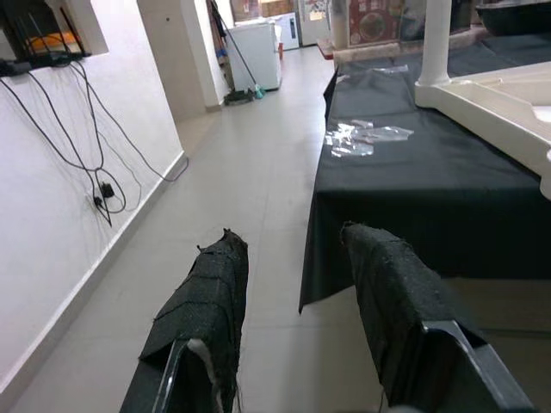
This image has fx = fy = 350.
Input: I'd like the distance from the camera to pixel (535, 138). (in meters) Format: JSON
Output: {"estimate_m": 0.344}
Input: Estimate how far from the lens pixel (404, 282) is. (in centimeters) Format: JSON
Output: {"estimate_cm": 6.8}
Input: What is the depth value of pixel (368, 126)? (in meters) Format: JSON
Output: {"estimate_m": 0.503}
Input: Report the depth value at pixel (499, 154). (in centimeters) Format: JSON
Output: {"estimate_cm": 37.5}
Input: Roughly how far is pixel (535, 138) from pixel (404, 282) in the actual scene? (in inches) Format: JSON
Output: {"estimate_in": 14.5}
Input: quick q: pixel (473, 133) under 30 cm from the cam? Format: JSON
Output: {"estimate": false}
